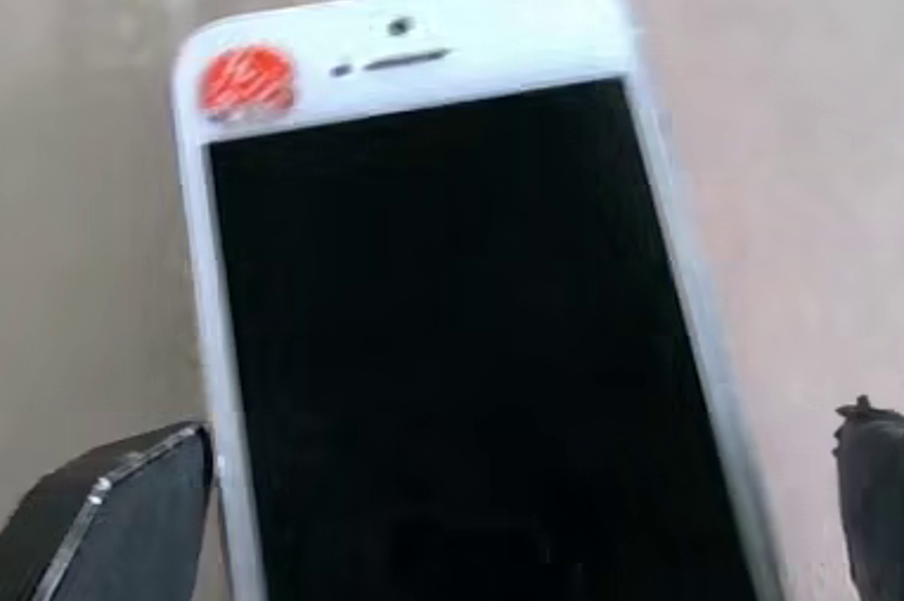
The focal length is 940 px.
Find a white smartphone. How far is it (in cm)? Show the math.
Pixel: (436, 147)
Edges: (225, 519), (745, 448)
Apparent span = √((745 − 225)² + (519 − 448)²) = 525 px
True span ≈ 5.7 cm
Depth = focal length × true span / apparent span = 940 × 5.7 / 525 = 10.2 cm
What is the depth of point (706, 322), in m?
0.11
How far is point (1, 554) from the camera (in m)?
0.07
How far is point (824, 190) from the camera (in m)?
0.13
